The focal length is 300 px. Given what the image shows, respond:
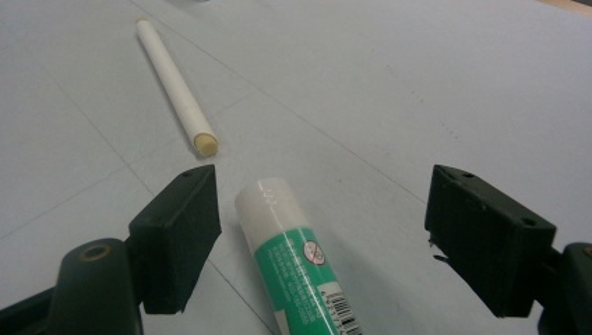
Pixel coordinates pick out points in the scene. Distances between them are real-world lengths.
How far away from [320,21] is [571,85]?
19.5cm

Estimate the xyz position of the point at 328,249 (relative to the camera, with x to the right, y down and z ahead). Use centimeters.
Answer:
(1.5, 3.7, 13.5)

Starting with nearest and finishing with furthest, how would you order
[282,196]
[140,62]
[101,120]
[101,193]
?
[282,196]
[101,193]
[101,120]
[140,62]

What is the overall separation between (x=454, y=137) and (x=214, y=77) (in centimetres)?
15.9

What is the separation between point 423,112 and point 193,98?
5.66 inches

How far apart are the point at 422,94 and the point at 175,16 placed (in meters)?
0.21

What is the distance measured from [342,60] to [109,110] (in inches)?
6.33

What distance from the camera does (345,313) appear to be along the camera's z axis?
98 millimetres

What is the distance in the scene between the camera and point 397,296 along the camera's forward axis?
0.12 m

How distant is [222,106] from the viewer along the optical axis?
0.620ft

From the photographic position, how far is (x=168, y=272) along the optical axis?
0.07 m

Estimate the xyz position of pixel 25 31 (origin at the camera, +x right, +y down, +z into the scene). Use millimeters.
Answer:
(-208, -105, 233)

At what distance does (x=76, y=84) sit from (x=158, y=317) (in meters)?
0.17

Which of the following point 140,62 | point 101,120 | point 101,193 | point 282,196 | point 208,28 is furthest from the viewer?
point 208,28

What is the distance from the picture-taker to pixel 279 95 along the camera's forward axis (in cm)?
19.8

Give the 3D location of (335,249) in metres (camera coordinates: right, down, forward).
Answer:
(0.018, 0.037, 0.135)

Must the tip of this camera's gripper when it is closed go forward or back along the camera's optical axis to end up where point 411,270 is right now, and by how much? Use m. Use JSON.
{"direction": "forward", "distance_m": 0.019}

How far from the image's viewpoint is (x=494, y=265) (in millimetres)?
71

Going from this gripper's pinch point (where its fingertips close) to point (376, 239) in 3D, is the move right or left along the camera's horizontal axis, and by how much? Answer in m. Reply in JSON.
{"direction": "right", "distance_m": 0.028}

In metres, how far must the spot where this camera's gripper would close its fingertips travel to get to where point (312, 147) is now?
0.06

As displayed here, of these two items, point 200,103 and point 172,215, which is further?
point 200,103

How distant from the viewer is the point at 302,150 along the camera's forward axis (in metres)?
0.17

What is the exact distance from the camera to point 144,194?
14.9 cm

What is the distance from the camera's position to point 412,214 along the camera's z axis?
0.15 meters

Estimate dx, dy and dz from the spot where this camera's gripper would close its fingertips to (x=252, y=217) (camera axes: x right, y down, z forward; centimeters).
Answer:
(-2.6, 1.3, 0.5)

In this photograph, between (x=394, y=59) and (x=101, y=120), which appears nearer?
(x=101, y=120)

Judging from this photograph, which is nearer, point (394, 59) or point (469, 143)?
point (469, 143)
